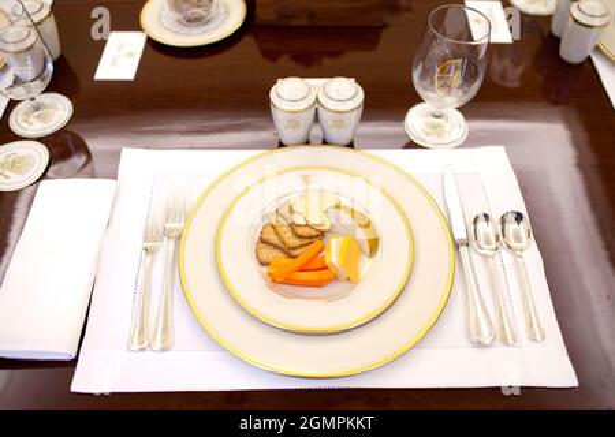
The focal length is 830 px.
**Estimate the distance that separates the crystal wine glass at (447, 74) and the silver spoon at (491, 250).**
0.253 metres.

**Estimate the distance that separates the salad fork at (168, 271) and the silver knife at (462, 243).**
0.323 metres.

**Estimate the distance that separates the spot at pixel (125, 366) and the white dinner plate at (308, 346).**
0.186 metres.

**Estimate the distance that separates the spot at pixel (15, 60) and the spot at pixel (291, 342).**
0.512 metres.

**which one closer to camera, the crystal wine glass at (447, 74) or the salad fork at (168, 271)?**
The salad fork.

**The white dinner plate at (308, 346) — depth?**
0.827 metres.

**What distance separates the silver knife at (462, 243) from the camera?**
0.912 metres.

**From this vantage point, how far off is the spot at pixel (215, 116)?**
1.070 metres.

